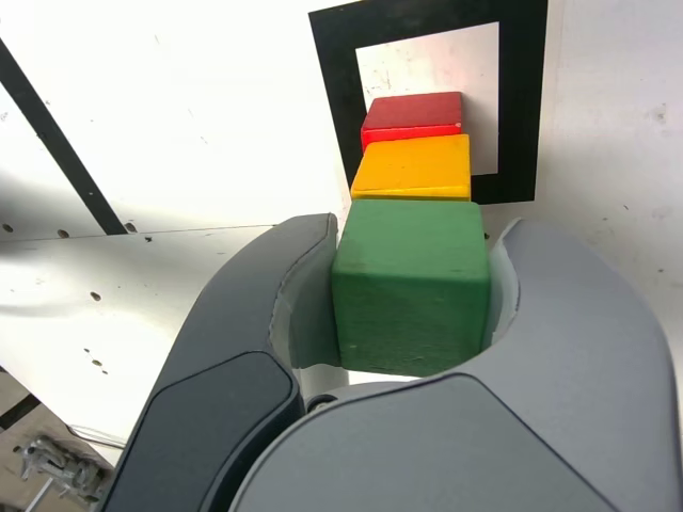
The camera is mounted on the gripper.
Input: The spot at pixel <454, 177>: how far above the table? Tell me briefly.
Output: The spot at pixel <454, 177> is 7.3 cm above the table.
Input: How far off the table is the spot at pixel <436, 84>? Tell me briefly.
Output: Relative to the table, the height of the spot at pixel <436, 84> is 0.0 cm.
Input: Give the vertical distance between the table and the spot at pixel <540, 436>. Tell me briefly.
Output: The spot at pixel <540, 436> is 17.2 cm above the table.
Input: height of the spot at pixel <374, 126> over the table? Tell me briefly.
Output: Relative to the table, the height of the spot at pixel <374, 126> is 3.8 cm.
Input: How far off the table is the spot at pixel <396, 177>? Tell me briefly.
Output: Measured up from the table, the spot at pixel <396, 177> is at 7.2 cm.
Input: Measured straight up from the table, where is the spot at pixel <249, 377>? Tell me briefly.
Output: The spot at pixel <249, 377> is 16.6 cm above the table.
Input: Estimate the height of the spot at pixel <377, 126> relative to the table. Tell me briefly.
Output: Measured up from the table, the spot at pixel <377, 126> is at 3.8 cm.
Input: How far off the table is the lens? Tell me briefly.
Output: The camera is 20.3 cm above the table.
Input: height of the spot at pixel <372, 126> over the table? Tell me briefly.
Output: The spot at pixel <372, 126> is 3.8 cm above the table.
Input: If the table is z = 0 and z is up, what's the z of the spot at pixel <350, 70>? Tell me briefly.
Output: Relative to the table, the height of the spot at pixel <350, 70> is 0.0 cm.
